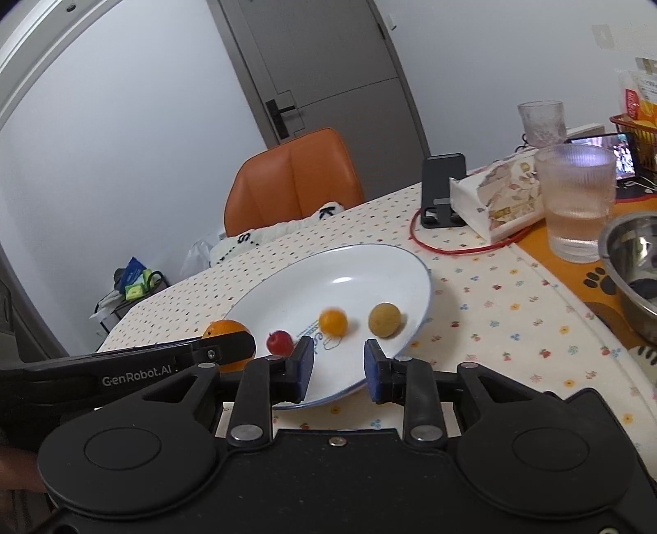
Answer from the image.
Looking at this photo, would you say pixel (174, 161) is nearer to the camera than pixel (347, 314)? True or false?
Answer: false
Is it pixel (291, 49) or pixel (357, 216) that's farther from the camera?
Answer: pixel (291, 49)
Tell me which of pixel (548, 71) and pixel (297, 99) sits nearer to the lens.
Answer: pixel (548, 71)
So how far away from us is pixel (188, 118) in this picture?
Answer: 1.45 m
